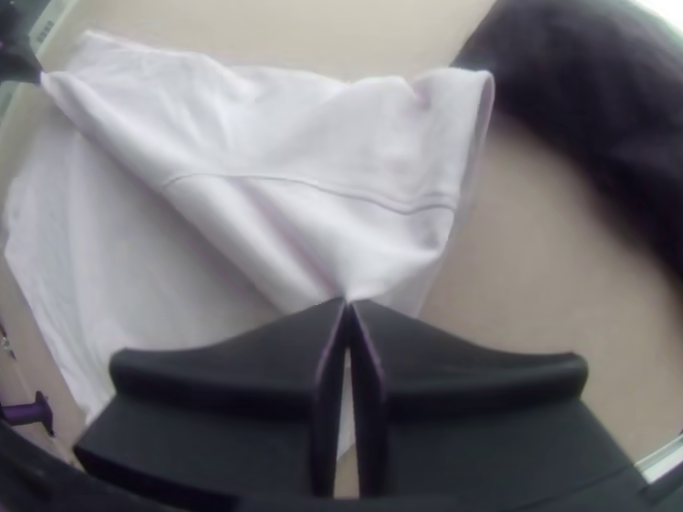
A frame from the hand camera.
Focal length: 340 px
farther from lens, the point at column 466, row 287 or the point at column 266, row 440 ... The point at column 466, row 287.
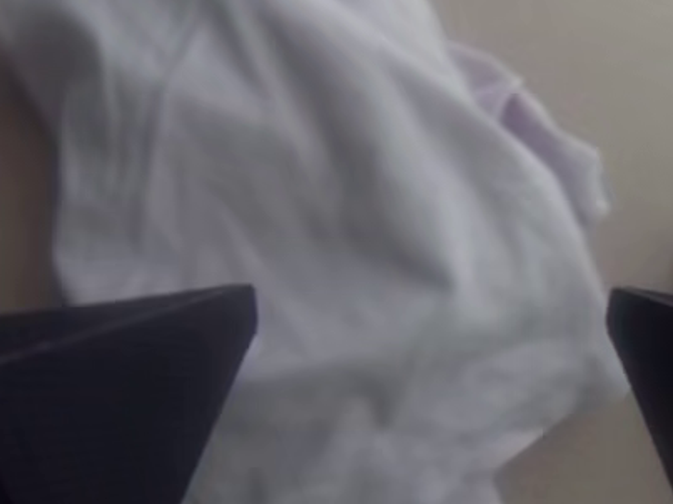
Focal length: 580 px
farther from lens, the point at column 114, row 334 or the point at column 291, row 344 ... The point at column 291, row 344.
